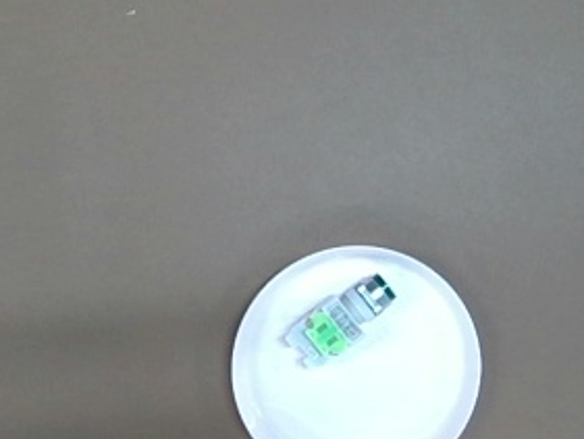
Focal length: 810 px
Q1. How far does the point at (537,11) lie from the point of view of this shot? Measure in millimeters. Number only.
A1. 610

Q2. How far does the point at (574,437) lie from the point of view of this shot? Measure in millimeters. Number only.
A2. 609

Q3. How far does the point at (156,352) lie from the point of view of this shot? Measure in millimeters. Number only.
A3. 602

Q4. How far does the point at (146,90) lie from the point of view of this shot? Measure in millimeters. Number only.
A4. 603

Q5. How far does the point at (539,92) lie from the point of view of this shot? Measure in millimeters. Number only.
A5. 609

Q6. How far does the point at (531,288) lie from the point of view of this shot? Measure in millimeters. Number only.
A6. 609

